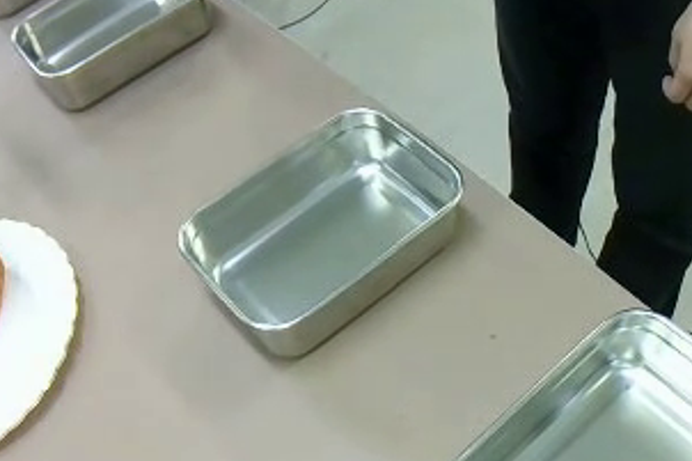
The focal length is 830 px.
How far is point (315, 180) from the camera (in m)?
0.621
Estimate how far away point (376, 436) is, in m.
0.535
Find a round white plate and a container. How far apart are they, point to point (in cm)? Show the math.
Round white plate: at (17, 363), depth ≈ 56.4 cm
Container: at (324, 230), depth ≈ 62.0 cm
Difference across the image ≈ 24.8 cm
Depth difference = 62.0 - 56.4 = 5.6 cm
Distance = sqrt(difference across the image^2 + depth difference^2) = sqrt(24.8^2 + 5.6^2) = 25.4 cm
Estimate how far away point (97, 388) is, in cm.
56.2
